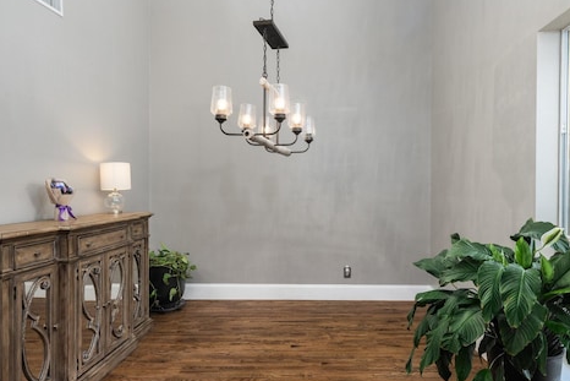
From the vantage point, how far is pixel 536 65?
100 inches

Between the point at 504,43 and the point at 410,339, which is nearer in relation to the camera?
the point at 504,43

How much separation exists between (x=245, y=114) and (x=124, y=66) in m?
2.06

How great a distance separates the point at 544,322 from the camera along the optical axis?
66.5 inches

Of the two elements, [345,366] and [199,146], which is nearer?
[345,366]

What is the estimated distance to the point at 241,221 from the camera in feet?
16.6

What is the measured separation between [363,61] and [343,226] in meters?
1.90

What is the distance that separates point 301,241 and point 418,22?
9.32ft

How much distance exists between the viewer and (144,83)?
5.03m

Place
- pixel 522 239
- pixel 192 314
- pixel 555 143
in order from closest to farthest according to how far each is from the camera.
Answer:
pixel 522 239 < pixel 555 143 < pixel 192 314

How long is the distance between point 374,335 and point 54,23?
3.58 m

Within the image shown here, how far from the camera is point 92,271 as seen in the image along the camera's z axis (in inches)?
116

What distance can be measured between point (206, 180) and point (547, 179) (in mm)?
3578

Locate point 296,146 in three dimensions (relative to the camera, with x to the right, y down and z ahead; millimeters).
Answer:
(140, -500, 4987)

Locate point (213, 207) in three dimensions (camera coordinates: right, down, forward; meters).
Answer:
(-0.82, 0.20, 5.08)

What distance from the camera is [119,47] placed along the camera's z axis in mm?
4438

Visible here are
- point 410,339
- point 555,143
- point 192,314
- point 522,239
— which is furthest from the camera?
point 192,314

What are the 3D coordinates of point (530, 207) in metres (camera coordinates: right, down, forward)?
(1.51, 0.11, 2.58)

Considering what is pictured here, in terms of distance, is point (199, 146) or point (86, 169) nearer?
point (86, 169)

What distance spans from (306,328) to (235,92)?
2.77 m

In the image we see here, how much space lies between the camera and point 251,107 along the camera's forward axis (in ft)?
10.3

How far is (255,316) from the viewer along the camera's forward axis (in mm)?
4347

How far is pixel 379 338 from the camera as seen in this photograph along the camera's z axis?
3.67 metres
